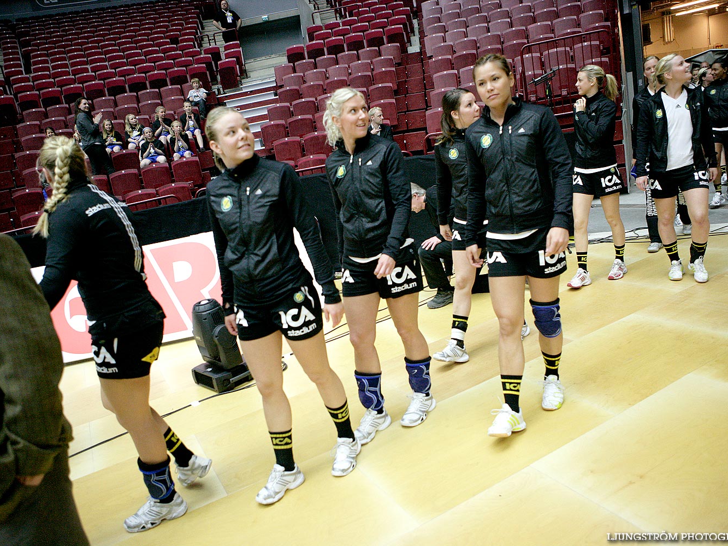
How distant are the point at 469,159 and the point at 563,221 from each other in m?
0.58

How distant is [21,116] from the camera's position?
12386 mm

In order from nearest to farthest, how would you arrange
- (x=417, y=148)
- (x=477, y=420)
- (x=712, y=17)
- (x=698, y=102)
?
(x=477, y=420) → (x=698, y=102) → (x=417, y=148) → (x=712, y=17)

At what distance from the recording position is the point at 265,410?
2.46m

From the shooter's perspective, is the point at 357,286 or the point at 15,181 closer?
the point at 357,286

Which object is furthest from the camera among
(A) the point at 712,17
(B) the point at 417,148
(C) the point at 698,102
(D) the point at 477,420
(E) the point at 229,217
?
(A) the point at 712,17

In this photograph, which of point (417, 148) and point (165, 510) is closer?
point (165, 510)

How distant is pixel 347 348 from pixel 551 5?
9.77 metres

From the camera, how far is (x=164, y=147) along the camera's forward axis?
31.8 feet

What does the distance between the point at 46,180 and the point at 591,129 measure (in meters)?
3.97

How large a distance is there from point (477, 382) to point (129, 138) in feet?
29.3

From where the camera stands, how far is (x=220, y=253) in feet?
8.40

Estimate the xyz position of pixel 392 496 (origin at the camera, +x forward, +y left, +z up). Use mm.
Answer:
(2366, -123, -972)

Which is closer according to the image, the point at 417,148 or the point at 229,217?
the point at 229,217

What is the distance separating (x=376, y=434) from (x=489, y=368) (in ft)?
3.25

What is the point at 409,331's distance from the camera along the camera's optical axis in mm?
2902

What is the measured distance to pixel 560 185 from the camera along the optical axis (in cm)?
248

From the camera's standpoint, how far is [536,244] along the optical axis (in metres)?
2.53

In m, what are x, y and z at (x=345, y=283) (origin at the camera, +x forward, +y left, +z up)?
(2.81, 0.10, -0.05)

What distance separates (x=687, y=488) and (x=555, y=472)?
475 millimetres

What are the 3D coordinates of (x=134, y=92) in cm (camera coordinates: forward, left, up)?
(1285, 543, 429)

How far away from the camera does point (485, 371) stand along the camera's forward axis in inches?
138

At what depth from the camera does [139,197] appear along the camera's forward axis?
8365 mm
